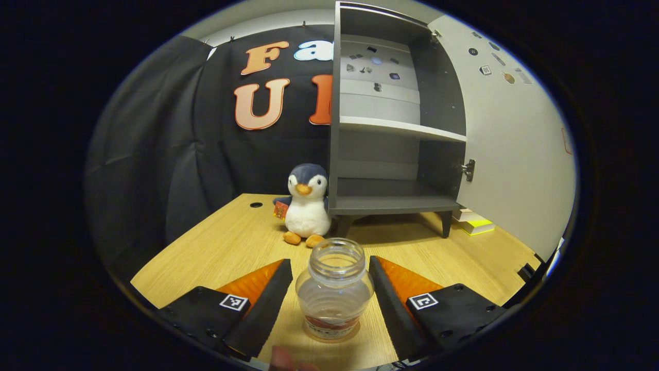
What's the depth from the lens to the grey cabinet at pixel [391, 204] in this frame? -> 0.359 m
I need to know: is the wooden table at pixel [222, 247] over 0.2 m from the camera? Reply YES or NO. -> YES
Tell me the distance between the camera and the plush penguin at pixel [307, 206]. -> 0.406 m
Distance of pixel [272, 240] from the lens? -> 0.413 m
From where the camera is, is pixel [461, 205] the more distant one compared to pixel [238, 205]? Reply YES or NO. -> NO
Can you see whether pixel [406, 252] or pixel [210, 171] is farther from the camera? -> pixel [210, 171]
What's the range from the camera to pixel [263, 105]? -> 0.700 m
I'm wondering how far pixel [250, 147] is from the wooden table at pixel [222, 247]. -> 0.586 m
